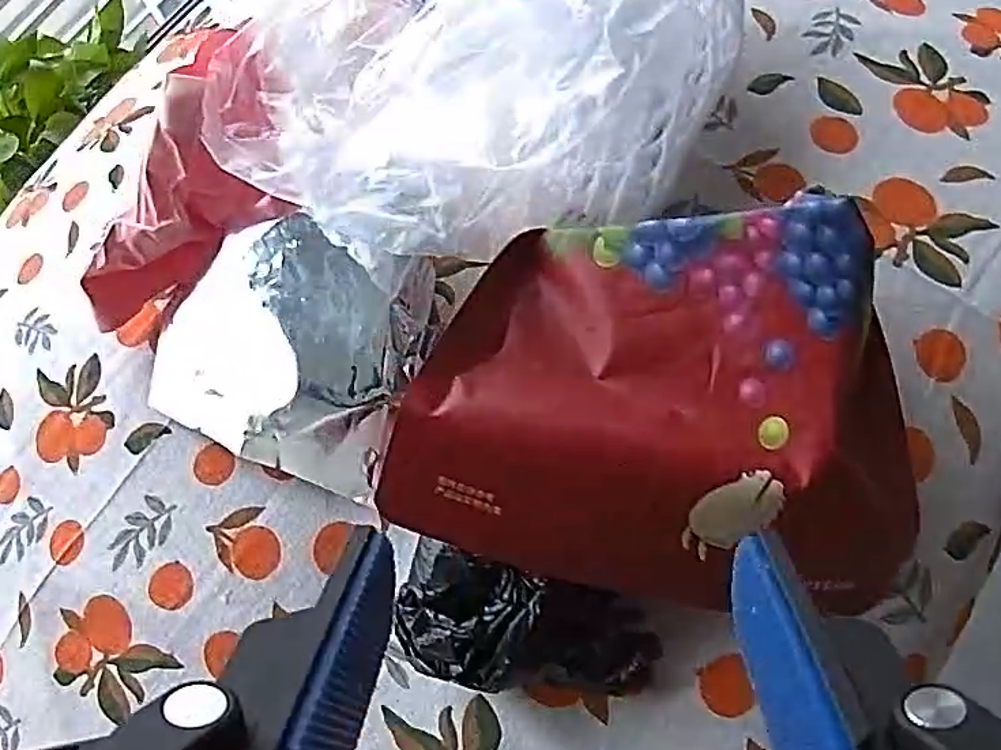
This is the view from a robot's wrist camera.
Question: In the robot's view, is the red bag located at [647, 404] narrower than 400mm?
Answer: yes

Question: What 3D move in camera directions (left/right, up/down, forward/back) takes the black bag located at [525, 622] to the position of the red bag located at [647, 404]? No need to be exact.
Answer: right: 34mm, up: 63mm, forward: 1mm

